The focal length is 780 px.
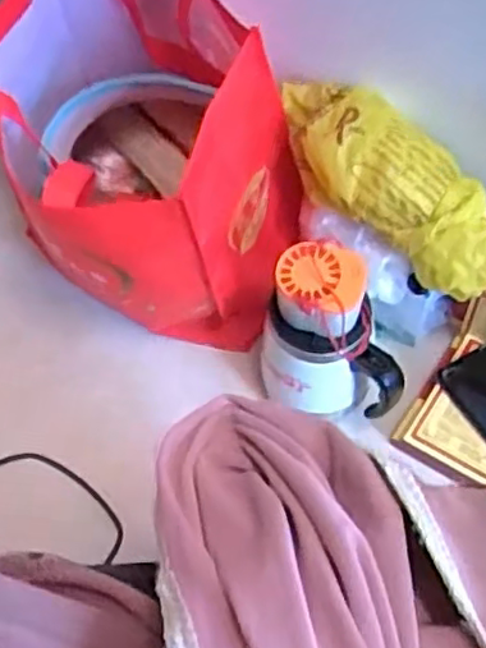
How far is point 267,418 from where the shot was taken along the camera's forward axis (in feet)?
0.948

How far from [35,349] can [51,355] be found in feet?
0.073

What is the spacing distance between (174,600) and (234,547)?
0.026 m

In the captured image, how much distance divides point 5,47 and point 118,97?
0.154 m

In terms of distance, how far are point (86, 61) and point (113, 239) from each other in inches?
10.76

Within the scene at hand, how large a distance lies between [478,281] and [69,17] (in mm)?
466

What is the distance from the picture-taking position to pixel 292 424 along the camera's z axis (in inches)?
11.20

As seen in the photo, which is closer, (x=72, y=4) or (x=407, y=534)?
(x=407, y=534)

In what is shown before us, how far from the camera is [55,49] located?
786mm

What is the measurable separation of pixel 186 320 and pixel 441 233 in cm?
25.7

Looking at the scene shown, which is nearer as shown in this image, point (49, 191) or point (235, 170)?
point (49, 191)

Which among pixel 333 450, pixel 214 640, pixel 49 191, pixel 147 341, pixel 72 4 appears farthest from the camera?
pixel 147 341

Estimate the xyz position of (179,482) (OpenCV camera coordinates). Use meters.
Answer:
(-0.022, 0.056, 0.276)

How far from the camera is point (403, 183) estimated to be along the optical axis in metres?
0.612

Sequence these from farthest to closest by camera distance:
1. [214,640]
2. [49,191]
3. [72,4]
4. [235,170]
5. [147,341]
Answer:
[147,341] → [72,4] → [235,170] → [49,191] → [214,640]

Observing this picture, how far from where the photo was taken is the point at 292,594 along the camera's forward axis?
0.221m

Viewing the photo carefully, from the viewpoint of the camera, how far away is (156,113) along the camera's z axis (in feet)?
2.596

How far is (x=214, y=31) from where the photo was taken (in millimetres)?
681

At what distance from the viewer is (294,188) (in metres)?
0.709

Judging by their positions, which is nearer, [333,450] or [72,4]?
[333,450]

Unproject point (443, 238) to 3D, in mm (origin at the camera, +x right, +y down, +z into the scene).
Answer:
(157, -67, 626)

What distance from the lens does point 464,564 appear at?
0.771 feet

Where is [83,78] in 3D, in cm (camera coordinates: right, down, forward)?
(-16.4, -25.3, 80.5)
